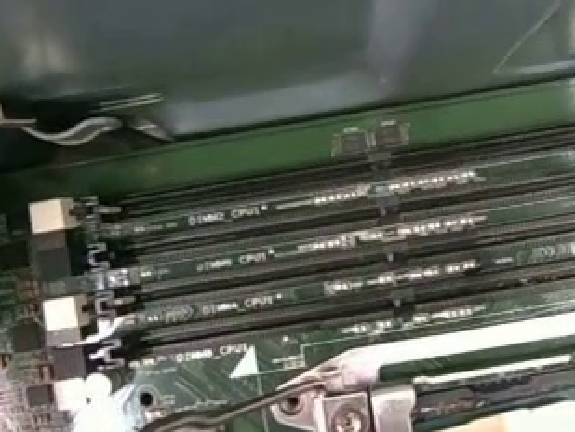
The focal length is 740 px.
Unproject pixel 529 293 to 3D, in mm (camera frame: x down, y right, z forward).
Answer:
(18, 55, 165)

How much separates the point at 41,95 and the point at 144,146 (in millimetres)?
39

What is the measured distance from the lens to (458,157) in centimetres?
16.6

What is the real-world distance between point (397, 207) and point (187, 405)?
2.60 inches

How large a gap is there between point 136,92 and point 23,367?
72mm

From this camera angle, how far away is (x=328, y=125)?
0.557 ft

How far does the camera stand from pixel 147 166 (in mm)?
173

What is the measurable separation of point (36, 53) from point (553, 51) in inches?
3.90

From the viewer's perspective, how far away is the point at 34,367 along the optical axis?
0.571ft

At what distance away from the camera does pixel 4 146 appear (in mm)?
160

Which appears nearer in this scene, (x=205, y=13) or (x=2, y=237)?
(x=205, y=13)

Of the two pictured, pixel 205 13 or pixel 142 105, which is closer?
pixel 205 13

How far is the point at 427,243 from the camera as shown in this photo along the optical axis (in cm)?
16.6

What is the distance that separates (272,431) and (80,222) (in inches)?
2.49

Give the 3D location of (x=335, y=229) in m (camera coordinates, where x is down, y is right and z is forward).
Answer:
(0.003, 0.011, 0.169)

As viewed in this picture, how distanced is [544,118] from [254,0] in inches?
3.57

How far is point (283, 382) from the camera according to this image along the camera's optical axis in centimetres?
17.0

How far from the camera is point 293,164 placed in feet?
0.56

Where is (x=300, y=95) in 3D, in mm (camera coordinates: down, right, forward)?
(-27, 3, 166)

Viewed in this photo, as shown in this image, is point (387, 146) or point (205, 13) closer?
point (205, 13)

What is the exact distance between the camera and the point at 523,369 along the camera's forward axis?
163 mm
